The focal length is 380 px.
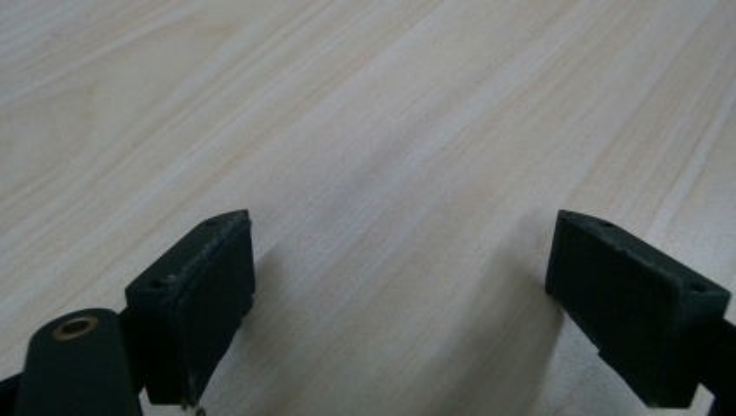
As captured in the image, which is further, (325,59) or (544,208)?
(325,59)

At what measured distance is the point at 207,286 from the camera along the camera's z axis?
69mm

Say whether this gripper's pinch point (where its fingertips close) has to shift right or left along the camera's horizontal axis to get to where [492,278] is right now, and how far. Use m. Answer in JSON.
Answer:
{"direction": "right", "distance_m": 0.025}

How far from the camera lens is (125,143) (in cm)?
12.4

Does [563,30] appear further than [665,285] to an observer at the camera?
Yes

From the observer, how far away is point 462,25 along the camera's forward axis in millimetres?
146

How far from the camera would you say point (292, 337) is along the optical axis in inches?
3.95

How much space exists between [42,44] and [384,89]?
13.1 cm

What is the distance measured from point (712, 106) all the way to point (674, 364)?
11.3 centimetres

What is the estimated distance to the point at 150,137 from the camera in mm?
125

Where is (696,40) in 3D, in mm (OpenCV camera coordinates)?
(125, -64, 142)

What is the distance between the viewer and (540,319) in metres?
0.10

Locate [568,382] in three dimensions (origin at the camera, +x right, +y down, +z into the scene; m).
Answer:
(0.051, 0.044, 0.095)

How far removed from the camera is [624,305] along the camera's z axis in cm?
7.0

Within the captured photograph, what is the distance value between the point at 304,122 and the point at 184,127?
0.132ft

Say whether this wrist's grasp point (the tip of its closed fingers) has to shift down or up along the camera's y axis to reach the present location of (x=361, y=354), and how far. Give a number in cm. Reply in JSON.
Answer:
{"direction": "down", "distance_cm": 3.1}

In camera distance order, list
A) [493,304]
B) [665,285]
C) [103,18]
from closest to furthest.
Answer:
[665,285], [493,304], [103,18]

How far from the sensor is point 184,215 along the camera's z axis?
11.4 centimetres

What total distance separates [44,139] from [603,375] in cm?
18.3

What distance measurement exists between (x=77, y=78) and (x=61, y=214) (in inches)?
2.14

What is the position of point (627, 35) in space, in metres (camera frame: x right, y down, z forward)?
(0.099, -0.066, 0.143)

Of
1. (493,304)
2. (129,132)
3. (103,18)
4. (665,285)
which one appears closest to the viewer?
(665,285)

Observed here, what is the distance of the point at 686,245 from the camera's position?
0.11 metres

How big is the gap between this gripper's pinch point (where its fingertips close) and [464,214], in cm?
2.0

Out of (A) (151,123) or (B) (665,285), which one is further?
(A) (151,123)

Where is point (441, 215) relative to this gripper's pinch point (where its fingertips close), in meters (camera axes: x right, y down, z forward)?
(0.013, -0.005, 0.000)
